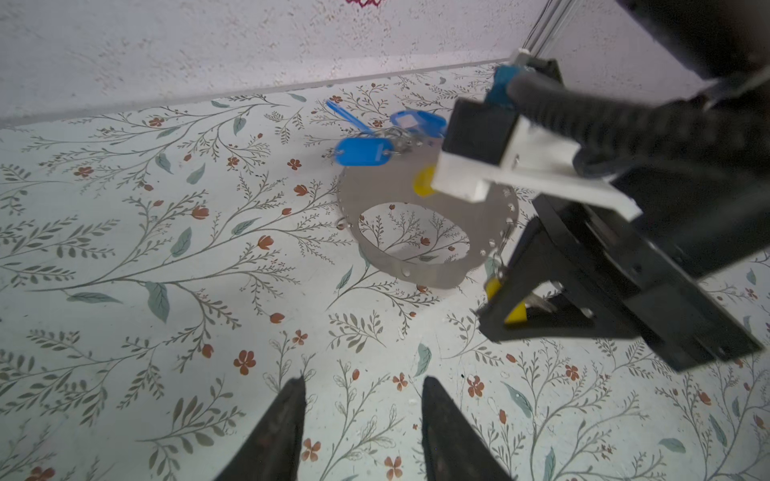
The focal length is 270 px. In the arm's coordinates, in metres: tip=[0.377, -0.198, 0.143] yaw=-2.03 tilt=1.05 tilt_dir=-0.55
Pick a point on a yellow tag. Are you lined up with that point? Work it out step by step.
Yellow tag: pixel (517, 316)
Where the gripper would land if it went straight down: (331, 411)
Offset right in the image ≈ 0.116 m
Offset up in the image ≈ 0.046 m
Image right, in the arm's axes = (cos(yaw), sin(yaw)) = (cos(-2.03), sin(-2.03)) = (-0.443, -0.896)
Image up, in the arm's axes = (-sin(yaw), cos(yaw)) = (0.896, -0.443)
Move = offset right · image right + offset up · image up = 0.116 · (-0.443, -0.896) + 0.046 · (0.896, -0.443) = (-0.010, -0.124) m
New position = tip + move = (0.377, -0.198) + (-0.010, -0.124) = (0.367, -0.322) m
Length of the move = √((-0.010)² + (-0.124)²) = 0.124 m
Lined up (within 0.02 m)? 0.124 ≥ 0.02, so no
